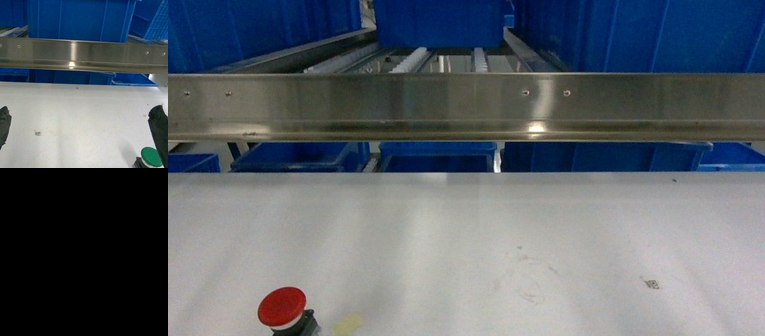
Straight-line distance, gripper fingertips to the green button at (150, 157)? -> 27.9 cm
